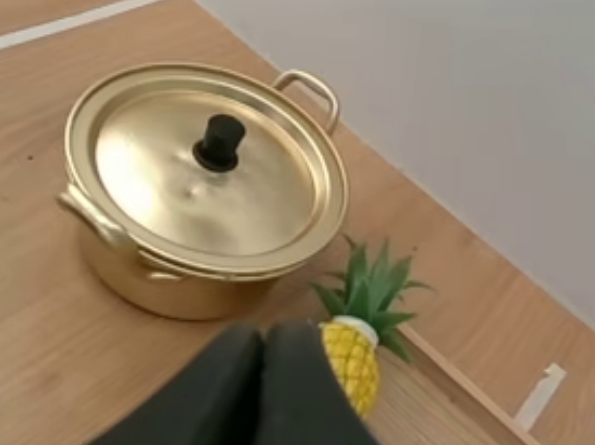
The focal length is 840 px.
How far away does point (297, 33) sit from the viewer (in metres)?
0.684

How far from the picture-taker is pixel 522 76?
0.573 meters

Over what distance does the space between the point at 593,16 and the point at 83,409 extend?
0.385m

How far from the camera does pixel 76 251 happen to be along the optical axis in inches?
20.48

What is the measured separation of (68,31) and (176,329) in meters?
0.281

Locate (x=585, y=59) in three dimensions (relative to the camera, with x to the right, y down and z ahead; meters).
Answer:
(0.192, -0.109, 0.539)

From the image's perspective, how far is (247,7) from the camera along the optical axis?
0.707m

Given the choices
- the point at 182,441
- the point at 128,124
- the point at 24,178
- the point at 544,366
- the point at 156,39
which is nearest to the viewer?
the point at 182,441

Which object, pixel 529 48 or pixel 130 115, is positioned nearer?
pixel 130 115

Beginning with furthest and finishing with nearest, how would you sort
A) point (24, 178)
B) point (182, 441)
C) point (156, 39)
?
point (156, 39)
point (24, 178)
point (182, 441)

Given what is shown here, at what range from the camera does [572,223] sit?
23.57 inches

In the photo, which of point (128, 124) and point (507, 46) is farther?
point (507, 46)

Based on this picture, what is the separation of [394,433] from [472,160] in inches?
8.97

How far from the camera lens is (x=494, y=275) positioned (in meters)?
0.630

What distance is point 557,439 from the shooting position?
0.543 m

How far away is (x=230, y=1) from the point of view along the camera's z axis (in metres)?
0.716

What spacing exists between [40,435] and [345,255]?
0.777 feet

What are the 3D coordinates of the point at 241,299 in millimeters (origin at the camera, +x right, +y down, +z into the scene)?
(-32, 44, 502)

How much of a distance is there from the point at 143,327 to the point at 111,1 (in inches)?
12.86

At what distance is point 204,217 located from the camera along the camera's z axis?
0.473 metres

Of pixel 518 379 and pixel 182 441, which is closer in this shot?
pixel 182 441

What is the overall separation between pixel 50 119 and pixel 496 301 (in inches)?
13.41

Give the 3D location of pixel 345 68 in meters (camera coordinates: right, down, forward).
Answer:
(0.039, -0.125, 0.668)
